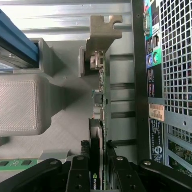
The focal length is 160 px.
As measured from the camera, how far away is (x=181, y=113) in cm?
14.0

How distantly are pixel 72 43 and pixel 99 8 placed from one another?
0.062 m

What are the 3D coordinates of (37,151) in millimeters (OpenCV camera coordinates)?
(-80, 75, 209)

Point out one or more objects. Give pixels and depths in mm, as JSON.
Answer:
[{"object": "gpu", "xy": [96, 140], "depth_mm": 136}]

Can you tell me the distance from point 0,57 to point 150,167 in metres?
0.135

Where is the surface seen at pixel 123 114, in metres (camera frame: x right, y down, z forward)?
(0.038, 0.027, 0.224)

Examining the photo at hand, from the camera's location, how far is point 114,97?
22.3cm

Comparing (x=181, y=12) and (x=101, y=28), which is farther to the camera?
(x=181, y=12)

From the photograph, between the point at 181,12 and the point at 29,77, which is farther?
the point at 181,12

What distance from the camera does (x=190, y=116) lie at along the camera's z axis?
127mm

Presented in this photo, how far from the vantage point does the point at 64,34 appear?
0.216m

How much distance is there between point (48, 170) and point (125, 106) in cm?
15.4

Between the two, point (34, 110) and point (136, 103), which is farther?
point (136, 103)

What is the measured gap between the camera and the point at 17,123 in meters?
0.071

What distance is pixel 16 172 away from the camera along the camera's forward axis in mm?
206

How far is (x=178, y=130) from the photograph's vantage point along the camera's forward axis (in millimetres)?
178

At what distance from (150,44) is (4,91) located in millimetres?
171

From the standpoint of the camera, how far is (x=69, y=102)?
212 mm
